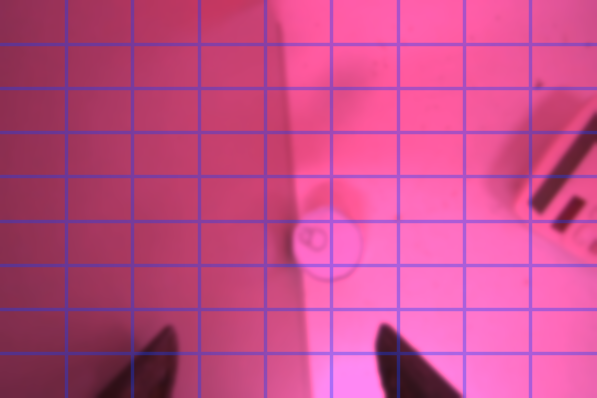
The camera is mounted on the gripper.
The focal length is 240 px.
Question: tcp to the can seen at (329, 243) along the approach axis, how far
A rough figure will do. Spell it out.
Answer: Fifteen centimetres.

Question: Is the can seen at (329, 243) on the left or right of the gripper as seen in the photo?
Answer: Right.

